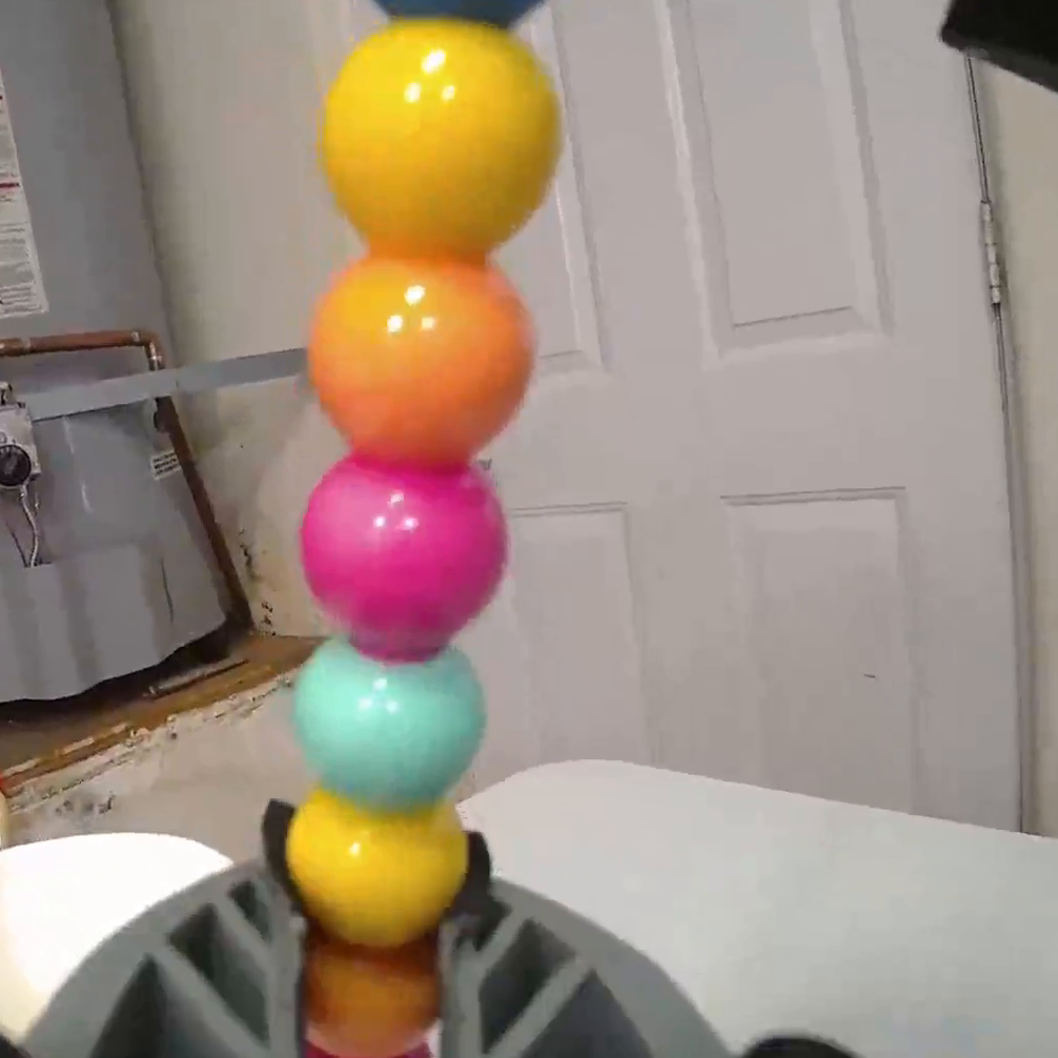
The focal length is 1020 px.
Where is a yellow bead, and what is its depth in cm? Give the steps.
Position in the image: (438, 121)
Edges: (436, 255), (442, 19)
Span in the image = √((442 - 436)² + (255 - 19)²) = 236 px
Real span ≈ 1.7 cm
Distance from the camera = focal length × real span / span in the image = 1020 × 1.7 / 236 = 7.3 cm
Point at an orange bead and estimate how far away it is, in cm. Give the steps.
Position in the image: (420, 346)
Edges: (414, 464), (428, 260)
Span in the image = √((428 - 414)² + (464 - 260)²) = 204 px
Real span ≈ 1.5 cm
Distance from the camera = focal length × real span / span in the image = 1020 × 1.5 / 204 = 7.5 cm
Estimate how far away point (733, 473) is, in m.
1.25
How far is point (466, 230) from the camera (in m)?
0.07
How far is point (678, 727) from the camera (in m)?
1.38
